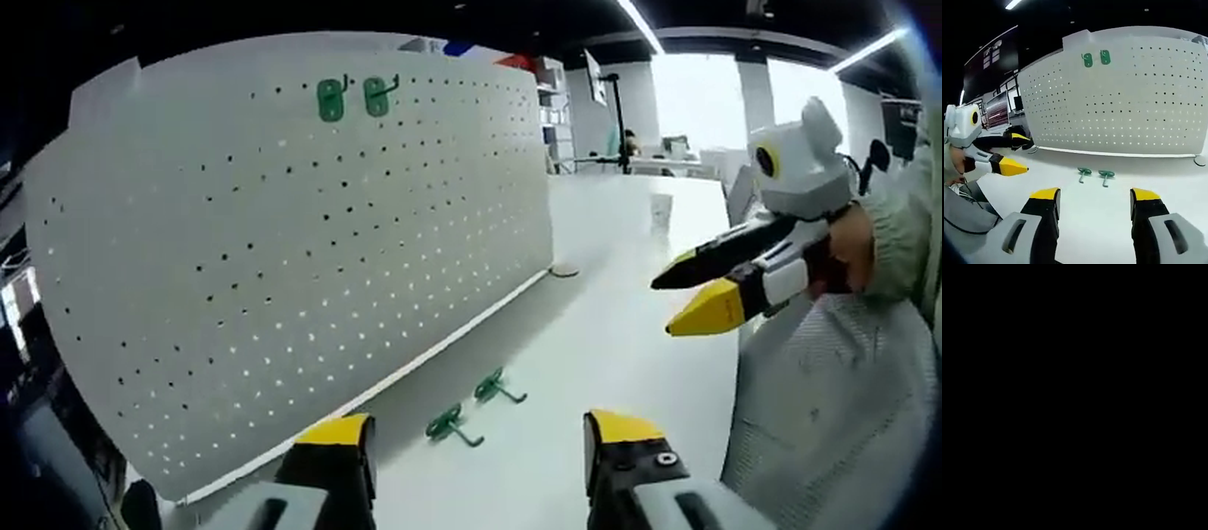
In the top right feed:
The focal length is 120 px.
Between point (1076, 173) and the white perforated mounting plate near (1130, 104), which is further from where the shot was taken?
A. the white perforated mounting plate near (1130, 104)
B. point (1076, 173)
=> B
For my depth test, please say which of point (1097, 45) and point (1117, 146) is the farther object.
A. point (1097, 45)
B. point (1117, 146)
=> B
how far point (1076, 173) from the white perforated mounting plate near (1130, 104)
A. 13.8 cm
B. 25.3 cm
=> B
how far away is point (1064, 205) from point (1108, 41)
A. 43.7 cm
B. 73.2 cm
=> A
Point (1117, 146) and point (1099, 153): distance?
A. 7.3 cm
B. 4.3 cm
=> A
